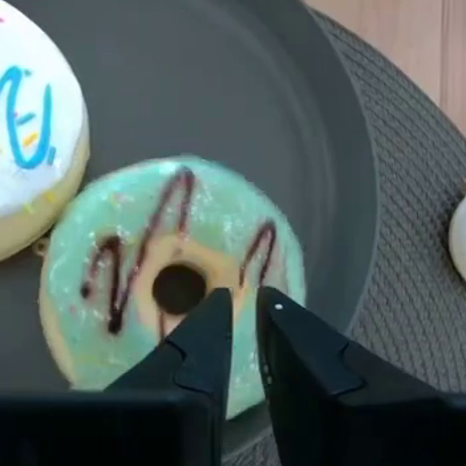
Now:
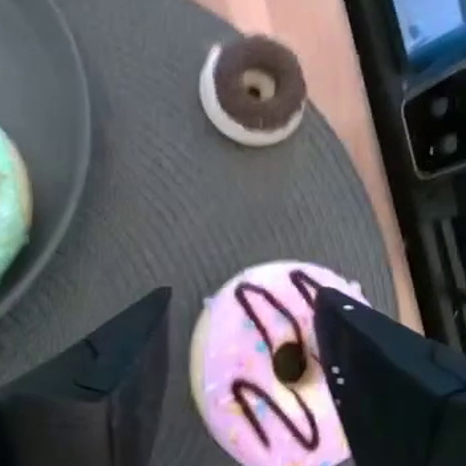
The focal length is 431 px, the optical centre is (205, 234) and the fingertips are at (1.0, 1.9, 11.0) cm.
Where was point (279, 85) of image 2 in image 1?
out of view
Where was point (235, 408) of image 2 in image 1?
out of view
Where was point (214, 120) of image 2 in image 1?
[460, 263]
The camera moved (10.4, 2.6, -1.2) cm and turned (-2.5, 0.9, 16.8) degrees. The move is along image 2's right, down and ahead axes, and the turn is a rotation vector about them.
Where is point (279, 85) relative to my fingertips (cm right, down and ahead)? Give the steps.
Match in image 1: out of view, so can't triangulate
Depth by eye ≈ 18.9 cm
Right of the camera = (x − centre x) × depth ÷ focal length = (279 − 205) × 18.9 ÷ 431 = 3.2 cm
Down from the camera = (y − centre y) × depth ÷ focal length = (85 − 234) × 18.9 ÷ 431 = -6.5 cm
Offset = (right, down, depth) − fingertips = (3.2, -6.5, 18.9) − (1.0, 1.9, 11.0) = (2.2, -8.4, 7.9) cm
Between the fingers? no
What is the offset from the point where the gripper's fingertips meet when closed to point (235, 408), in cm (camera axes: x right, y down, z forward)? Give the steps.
Match in image 1: out of view, so can't triangulate
Depth by eye ≈ 15.2 cm
Right of the camera = (x − centre x) × depth ÷ focal length = (235 − 205) × 15.2 ÷ 431 = 1.1 cm
Down from the camera = (y − centre y) × depth ÷ focal length = (408 − 234) × 15.2 ÷ 431 = 6.1 cm
Offset = (right, down, depth) − fingertips = (1.1, 6.1, 15.2) − (1.0, 1.9, 11.0) = (0.1, 4.2, 4.2) cm
Between the fingers? no
